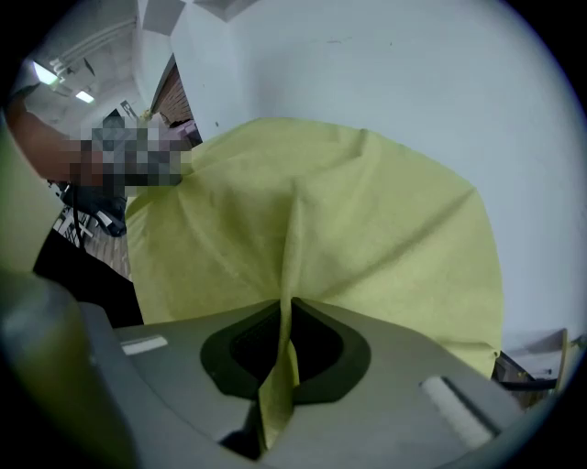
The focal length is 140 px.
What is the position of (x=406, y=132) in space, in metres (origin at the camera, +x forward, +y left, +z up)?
(0.299, -0.348, 0.304)

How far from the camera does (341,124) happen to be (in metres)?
0.42

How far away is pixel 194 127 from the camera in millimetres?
935

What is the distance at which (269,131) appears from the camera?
34.0cm

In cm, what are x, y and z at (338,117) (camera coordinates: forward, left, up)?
(41.1, -16.7, 41.8)

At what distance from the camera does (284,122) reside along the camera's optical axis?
409 mm

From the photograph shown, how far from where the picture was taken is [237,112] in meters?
0.63

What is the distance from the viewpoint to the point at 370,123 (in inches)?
14.07

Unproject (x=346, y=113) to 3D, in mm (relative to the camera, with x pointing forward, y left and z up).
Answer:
(382, -186, 416)

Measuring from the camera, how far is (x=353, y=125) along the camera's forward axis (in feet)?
1.31

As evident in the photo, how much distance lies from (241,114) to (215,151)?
612 mm

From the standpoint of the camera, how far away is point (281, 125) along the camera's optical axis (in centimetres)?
37.3

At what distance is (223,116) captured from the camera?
1.959 feet
